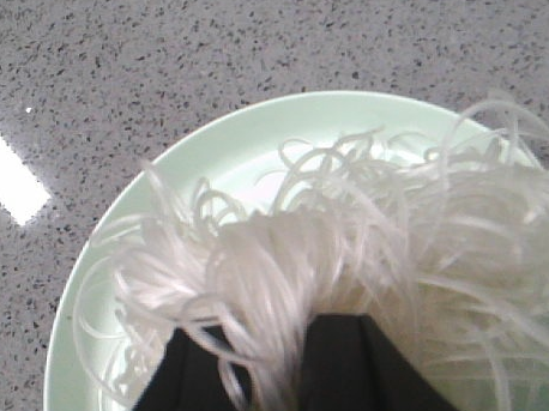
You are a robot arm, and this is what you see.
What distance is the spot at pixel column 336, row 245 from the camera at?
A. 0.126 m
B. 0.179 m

A. 0.126 m

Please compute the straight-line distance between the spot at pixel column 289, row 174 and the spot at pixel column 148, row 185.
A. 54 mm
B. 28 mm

A. 54 mm

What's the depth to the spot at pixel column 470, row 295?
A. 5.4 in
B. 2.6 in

A. 5.4 in

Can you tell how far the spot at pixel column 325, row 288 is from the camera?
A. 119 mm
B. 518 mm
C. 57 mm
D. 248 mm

A. 119 mm

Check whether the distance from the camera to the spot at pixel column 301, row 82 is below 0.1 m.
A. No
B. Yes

A. No

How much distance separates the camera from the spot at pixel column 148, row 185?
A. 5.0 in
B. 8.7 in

B. 8.7 in

